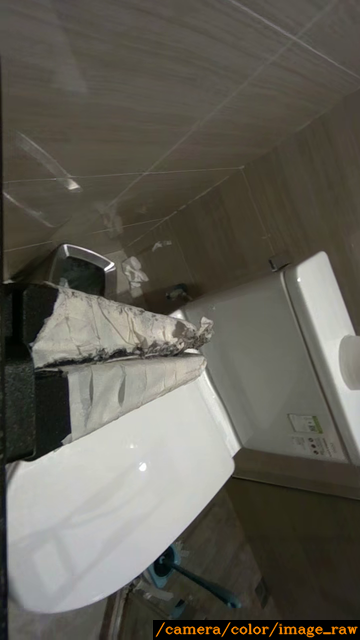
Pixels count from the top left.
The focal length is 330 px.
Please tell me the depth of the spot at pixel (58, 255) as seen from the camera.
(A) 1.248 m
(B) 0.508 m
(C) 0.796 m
(C)

